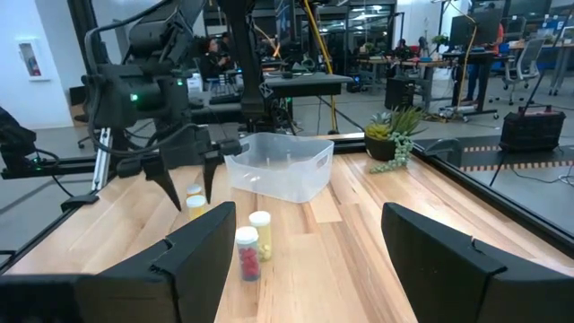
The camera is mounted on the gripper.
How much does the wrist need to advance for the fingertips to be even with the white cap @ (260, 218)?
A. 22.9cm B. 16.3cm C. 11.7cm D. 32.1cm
A.

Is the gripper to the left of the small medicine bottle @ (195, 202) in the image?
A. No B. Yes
A.

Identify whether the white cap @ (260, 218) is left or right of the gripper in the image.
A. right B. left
B.

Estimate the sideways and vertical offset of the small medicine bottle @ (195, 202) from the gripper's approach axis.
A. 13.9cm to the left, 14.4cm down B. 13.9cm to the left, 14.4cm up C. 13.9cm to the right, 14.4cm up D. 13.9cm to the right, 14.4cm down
A.

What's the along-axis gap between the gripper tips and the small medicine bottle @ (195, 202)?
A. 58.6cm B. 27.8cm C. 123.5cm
B.

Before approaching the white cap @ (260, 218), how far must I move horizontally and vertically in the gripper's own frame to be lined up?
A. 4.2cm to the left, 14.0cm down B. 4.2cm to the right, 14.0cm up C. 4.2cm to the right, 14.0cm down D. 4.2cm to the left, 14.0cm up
A.

